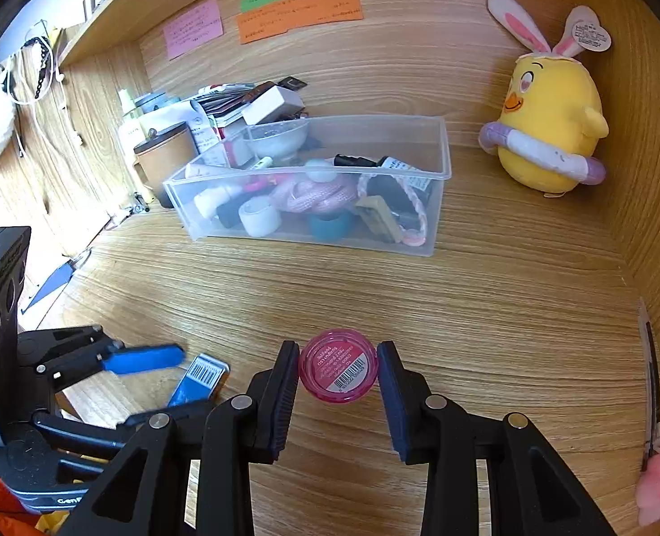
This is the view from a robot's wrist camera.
Relative to the camera, is the surface at <177, 146> nearer than the surface at <275, 198>? Answer yes or no.
=> no
Quick sanity check: the surface at <365, 331> more than 400 mm out from the camera? Answer yes or no.
=> no
Please report the distance between the lens and the surface at <374, 235>. (in millimeters) Number only.
=> 212
What's the z-distance of the surface at <544, 258> from the camera, in millimeters? Number only.
=> 186
How far from the camera would you say the surface at <523, 182> is, in millimeters? Number only.
=> 250
